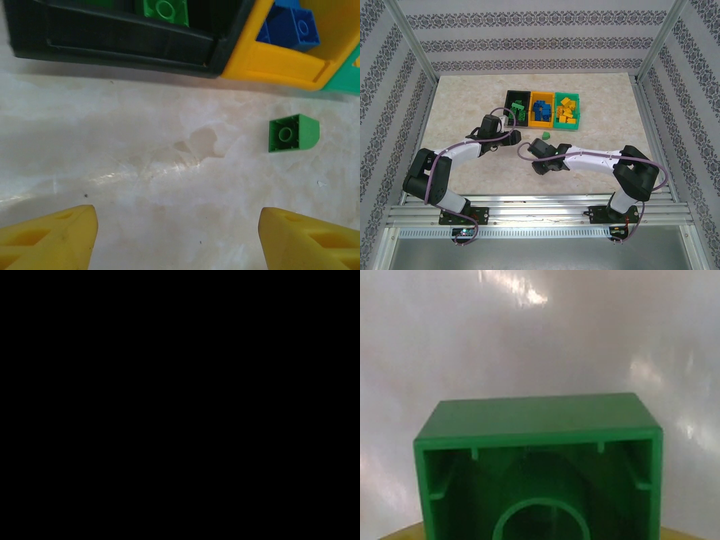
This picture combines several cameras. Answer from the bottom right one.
1. Looking at this photo, what's the depth of the point at (502,308)?
12.8cm
2. What's the depth to the point at (457,369)?
13.1cm
3. Depth estimate for the point at (668,339), please.
12.7cm
4. What distance separates the point at (479,284) from the camera?
12.8cm
5. depth check: the point at (600,506) vs the point at (541,394), which is farther
the point at (541,394)
6. The point at (649,523) — depth?
7.6cm
